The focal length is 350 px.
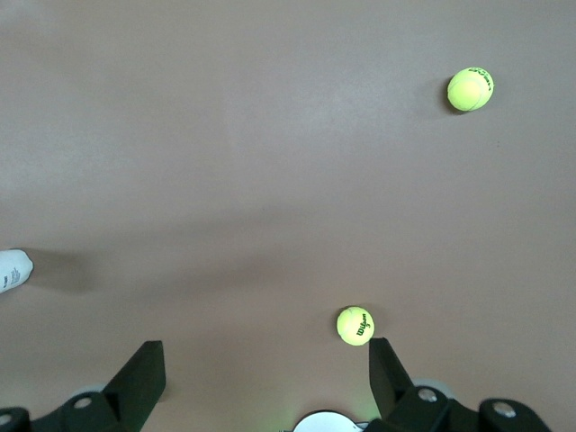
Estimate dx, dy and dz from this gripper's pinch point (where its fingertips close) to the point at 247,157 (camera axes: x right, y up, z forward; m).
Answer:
(-0.065, 0.168, 0.462)

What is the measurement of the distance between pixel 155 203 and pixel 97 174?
119 millimetres

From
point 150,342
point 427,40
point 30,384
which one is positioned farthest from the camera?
point 30,384

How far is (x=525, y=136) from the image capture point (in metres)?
0.603

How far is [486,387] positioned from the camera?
699mm

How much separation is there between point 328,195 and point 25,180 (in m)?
0.569

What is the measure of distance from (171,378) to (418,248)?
22.16 inches

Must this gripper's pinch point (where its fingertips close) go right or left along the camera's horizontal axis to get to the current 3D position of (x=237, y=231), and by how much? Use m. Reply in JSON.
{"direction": "left", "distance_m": 0.088}

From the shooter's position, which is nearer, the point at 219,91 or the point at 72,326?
the point at 219,91

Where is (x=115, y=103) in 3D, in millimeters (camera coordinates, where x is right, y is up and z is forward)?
(-311, 202, 616)

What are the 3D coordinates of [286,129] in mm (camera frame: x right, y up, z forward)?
(-6, 156, 614)

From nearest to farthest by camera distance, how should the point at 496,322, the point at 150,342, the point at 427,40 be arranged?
the point at 150,342 → the point at 427,40 → the point at 496,322

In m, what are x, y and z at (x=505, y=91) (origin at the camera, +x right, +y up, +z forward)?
(0.368, 0.216, 0.590)

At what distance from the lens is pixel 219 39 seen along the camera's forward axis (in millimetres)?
589

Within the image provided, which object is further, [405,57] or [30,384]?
[30,384]

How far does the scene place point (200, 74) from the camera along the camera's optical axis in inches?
23.67

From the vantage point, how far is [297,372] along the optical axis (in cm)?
70.6

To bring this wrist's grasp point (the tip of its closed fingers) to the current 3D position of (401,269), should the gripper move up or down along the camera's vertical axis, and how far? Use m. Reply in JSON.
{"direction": "down", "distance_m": 0.039}

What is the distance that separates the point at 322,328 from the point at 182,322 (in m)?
0.280

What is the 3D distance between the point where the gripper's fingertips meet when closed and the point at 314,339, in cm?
56.1

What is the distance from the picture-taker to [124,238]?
663mm

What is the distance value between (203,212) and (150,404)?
53.3 centimetres

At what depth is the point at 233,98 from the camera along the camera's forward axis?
60.7cm

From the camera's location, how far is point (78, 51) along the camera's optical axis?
0.601 metres

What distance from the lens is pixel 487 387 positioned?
69.9cm

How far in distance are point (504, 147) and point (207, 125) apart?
1.724 feet

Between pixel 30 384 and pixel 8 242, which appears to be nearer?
pixel 8 242
